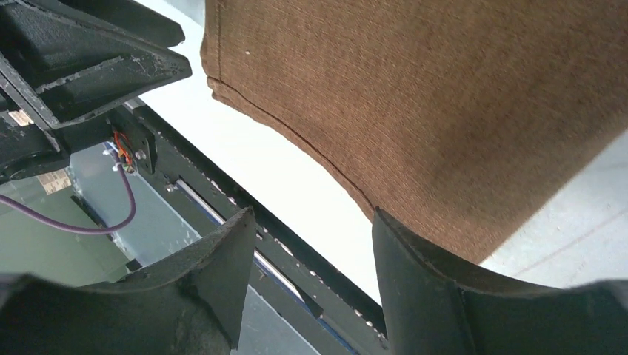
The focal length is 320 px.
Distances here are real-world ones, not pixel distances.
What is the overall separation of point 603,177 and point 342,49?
134 millimetres

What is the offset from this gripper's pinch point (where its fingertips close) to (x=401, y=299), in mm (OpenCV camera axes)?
(28, 21, -50)

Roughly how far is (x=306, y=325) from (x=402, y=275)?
11.44 inches

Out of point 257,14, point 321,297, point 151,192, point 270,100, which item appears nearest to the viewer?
point 257,14

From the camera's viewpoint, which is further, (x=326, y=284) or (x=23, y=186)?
(x=23, y=186)

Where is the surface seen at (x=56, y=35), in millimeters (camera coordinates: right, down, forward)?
(-131, -72, 160)

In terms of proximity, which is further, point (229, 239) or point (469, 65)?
point (469, 65)

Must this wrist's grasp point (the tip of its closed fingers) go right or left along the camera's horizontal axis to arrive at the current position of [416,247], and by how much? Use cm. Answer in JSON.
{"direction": "right", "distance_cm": 3.2}

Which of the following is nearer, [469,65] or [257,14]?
[469,65]

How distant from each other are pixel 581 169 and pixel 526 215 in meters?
0.028

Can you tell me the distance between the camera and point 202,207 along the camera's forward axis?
0.388m

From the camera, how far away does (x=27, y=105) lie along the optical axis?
6.47 inches

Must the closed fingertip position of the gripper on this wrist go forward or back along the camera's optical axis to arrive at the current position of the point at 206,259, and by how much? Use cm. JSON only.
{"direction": "back", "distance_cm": 6.2}

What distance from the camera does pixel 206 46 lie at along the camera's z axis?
23.8 cm

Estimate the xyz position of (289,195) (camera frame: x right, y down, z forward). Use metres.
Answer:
(-0.023, 0.015, 0.273)

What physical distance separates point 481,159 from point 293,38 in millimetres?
126

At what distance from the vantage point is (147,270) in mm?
81

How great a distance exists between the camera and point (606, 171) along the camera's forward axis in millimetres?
129

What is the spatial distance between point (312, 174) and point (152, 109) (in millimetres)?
241

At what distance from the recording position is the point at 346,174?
20.7 cm

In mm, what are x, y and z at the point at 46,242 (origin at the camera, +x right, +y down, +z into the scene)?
(-1015, 242, 1185)

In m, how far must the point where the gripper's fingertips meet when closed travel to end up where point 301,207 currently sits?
0.121

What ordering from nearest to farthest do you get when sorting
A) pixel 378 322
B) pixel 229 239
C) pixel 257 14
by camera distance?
pixel 229 239 < pixel 257 14 < pixel 378 322

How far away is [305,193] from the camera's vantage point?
0.258 meters

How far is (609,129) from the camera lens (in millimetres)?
112

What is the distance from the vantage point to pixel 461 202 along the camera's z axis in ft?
0.508

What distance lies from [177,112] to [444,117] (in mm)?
268
